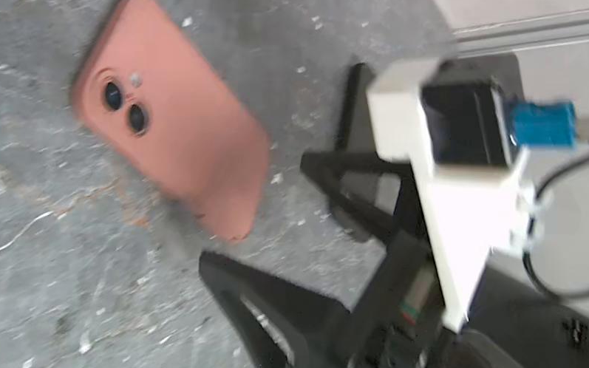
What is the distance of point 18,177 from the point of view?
0.647 ft

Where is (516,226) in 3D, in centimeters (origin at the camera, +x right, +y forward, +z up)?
(8.3, 21.6, -1.2)

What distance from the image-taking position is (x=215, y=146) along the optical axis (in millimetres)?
302

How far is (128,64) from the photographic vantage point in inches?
9.33

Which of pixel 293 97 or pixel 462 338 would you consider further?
pixel 293 97

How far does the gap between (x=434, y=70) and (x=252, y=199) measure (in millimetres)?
182

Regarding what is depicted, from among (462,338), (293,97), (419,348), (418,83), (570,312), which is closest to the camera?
(462,338)

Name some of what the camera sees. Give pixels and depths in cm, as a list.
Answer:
- case (172,120): 26.8 cm

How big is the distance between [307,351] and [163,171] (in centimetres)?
11.9

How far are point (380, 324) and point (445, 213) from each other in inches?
1.77

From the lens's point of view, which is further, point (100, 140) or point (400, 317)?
point (100, 140)

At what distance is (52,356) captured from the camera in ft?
0.71

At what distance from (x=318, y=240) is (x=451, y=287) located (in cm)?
22.3

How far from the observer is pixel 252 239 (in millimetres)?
348

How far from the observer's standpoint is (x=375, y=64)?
54.2 centimetres

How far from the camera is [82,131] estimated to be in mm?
225

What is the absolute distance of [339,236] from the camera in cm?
46.0

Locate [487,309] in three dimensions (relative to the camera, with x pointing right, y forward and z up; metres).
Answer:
(0.073, 0.223, -0.043)
